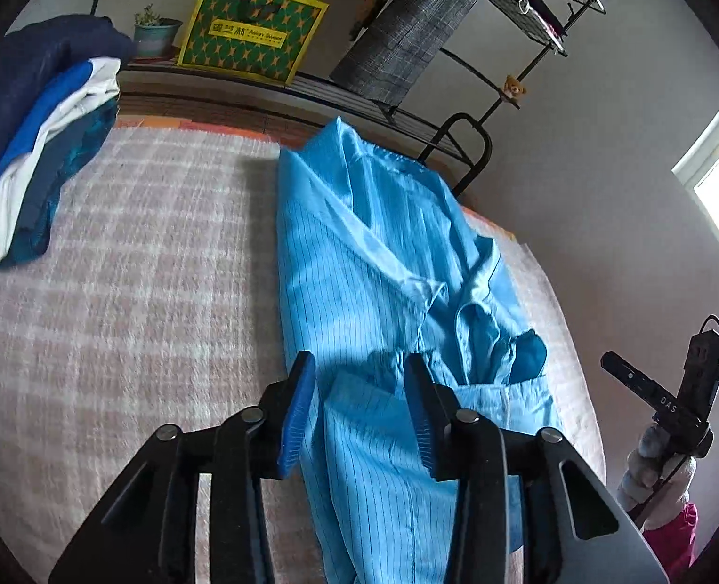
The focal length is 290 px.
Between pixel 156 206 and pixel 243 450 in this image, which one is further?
pixel 156 206

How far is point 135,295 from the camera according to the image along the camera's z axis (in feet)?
0.547

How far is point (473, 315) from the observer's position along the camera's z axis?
281 millimetres

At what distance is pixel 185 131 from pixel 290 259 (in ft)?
0.791

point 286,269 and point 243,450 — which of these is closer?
point 243,450

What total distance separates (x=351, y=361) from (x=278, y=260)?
96 millimetres

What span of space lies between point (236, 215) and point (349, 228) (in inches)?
4.17

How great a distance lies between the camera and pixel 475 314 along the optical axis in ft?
0.924

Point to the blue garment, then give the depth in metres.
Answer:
(357, 282), 0.235 metres

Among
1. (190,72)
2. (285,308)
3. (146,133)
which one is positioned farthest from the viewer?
(190,72)

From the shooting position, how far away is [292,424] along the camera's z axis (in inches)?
3.05

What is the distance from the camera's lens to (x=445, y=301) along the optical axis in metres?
0.277

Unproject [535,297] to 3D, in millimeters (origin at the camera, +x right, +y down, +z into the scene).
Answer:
(347, 12, 499)

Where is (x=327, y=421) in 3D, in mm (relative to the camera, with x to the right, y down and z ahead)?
(-20, 79, 164)

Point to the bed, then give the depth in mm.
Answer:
(135, 282), 171 mm

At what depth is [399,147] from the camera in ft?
4.029

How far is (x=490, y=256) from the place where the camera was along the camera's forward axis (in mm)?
381

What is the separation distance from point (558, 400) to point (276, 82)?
0.960 meters

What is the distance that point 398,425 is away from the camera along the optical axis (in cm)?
18.0
